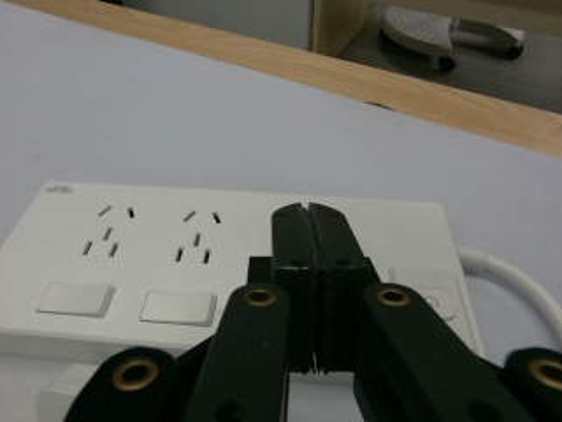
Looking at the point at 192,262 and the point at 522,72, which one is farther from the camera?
the point at 522,72

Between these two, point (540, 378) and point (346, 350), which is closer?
point (540, 378)

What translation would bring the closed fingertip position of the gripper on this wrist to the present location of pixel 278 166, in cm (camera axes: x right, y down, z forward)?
(-0.8, -3.6, 13.8)

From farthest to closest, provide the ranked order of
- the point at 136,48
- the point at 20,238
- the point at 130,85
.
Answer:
the point at 136,48 > the point at 130,85 > the point at 20,238

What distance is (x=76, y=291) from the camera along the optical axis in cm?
15.9

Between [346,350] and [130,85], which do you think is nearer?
[346,350]

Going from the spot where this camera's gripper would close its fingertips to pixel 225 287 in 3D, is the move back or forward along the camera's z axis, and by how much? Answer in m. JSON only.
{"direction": "forward", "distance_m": 0.049}

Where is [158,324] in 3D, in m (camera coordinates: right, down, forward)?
(-0.049, 0.045, 0.151)

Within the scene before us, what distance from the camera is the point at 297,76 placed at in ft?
1.21

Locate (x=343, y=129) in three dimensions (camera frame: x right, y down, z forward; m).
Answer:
(0.045, -0.059, 0.277)

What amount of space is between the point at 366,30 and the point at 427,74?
45.3cm

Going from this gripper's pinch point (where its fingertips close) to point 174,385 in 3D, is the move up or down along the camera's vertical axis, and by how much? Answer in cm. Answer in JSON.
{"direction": "down", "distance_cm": 2.0}

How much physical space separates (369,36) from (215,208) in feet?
6.12

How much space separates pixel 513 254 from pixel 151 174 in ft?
0.71

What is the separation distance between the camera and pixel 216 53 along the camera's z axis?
401mm

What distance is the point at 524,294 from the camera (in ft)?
0.62

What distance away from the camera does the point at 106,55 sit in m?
0.35

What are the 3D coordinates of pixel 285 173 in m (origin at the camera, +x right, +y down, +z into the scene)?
(0.003, -0.024, 0.245)

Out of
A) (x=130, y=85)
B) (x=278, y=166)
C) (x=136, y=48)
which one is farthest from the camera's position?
(x=136, y=48)

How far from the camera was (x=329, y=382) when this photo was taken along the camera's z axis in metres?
0.16

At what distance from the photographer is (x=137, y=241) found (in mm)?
178

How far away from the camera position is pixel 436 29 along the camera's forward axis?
5.185 ft

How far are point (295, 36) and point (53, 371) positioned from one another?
4.753ft

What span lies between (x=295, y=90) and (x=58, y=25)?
0.29 meters

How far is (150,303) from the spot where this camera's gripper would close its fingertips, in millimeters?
80

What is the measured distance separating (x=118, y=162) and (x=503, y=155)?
25.8cm

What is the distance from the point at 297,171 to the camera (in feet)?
0.81
